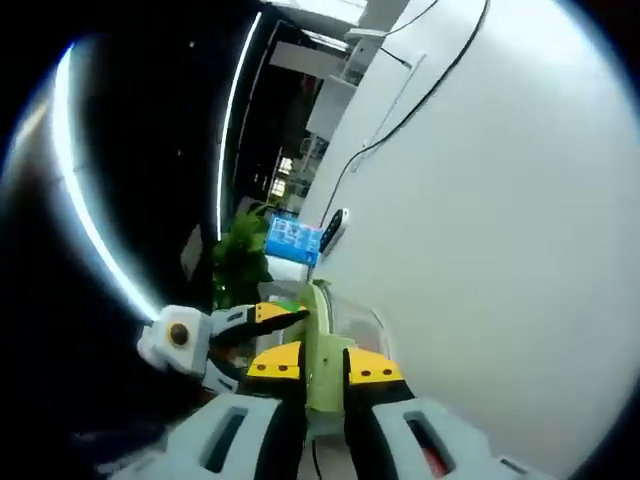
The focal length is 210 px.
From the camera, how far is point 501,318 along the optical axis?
0.08 meters

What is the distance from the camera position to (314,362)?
13.2cm

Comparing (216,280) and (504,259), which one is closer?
(504,259)

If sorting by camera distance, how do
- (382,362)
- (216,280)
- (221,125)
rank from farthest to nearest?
1. (221,125)
2. (216,280)
3. (382,362)

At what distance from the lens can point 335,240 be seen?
1.371ft

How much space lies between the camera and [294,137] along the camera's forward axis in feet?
14.76

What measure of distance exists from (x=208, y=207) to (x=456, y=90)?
4513 millimetres

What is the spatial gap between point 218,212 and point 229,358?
465.5cm

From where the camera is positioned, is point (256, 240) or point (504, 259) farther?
point (256, 240)

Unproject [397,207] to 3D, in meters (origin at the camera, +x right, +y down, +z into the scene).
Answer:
(0.078, -0.044, 0.234)

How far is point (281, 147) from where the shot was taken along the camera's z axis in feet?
15.00

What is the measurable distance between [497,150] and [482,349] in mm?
134

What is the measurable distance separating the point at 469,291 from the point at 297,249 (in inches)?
17.39

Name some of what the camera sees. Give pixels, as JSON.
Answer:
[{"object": "clear container wall", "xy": [355, 320]}]

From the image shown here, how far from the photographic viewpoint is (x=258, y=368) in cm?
7.6

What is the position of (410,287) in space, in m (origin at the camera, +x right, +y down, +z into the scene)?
(0.071, 0.037, 0.175)

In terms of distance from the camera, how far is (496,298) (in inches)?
3.61

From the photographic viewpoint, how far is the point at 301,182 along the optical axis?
4.67 meters
